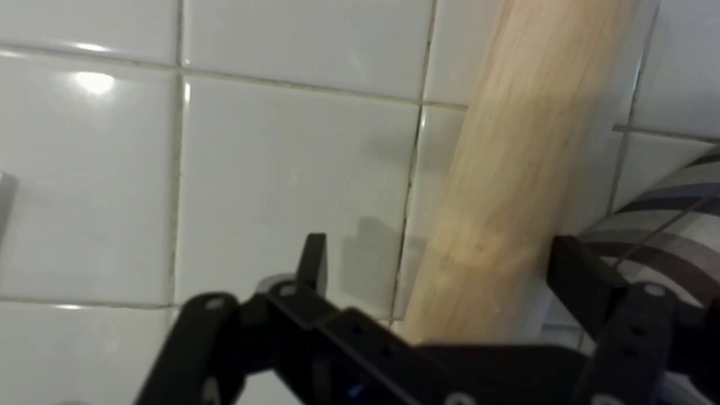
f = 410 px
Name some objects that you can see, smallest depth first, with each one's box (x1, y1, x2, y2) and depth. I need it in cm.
wooden rolling pin: [402, 0, 643, 343]; 14.0 cm
striped cloth: [579, 147, 720, 405]; 18.6 cm

